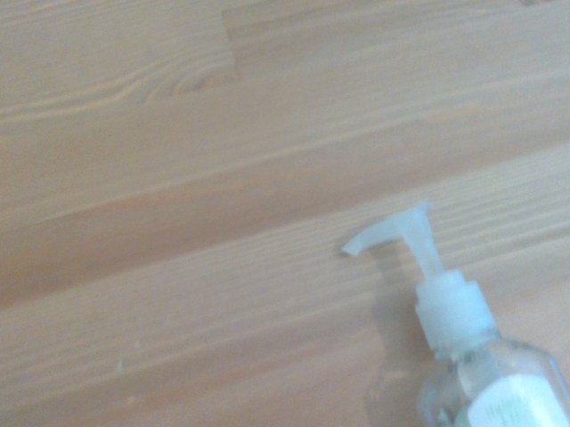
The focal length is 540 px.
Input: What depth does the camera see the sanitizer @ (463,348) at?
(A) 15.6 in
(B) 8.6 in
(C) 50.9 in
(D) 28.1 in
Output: (B) 8.6 in
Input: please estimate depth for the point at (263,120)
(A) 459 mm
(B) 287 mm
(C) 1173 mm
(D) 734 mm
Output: (B) 287 mm
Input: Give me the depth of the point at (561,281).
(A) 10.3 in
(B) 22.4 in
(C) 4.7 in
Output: (A) 10.3 in
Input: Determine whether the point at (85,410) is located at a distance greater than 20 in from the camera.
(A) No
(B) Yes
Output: (A) No
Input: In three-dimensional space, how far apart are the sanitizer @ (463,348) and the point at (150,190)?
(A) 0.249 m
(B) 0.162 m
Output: (B) 0.162 m
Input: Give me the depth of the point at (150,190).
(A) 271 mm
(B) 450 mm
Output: (A) 271 mm
